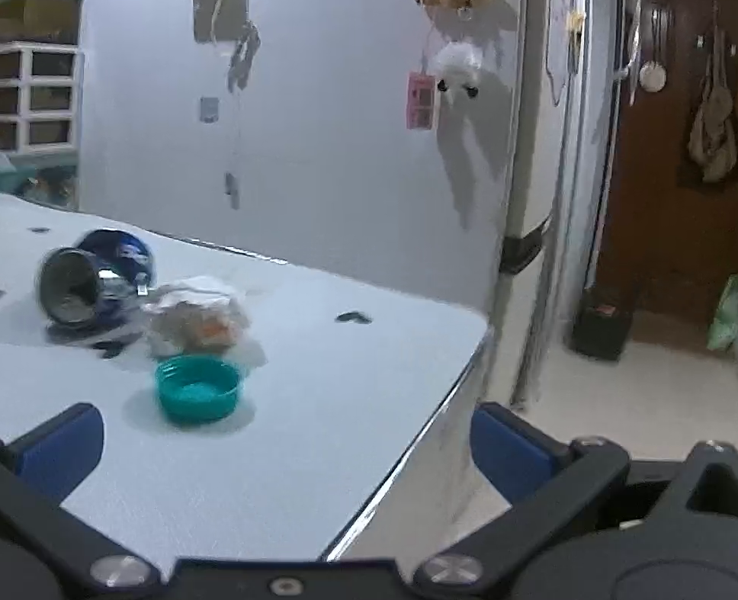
Where along the depth axis is the brown door at (691, 136), counting from the camera, in meters?
Answer: 2.48
Quick one: depth of the teal cap at (197, 387), in meters?
Answer: 0.31
how far is the teal cap at (197, 387) from the brown door at (691, 136) in real life
Use meters.
Answer: 2.93
Report the depth value at the surface at (586, 279). Use meters.
Answer: 2.72
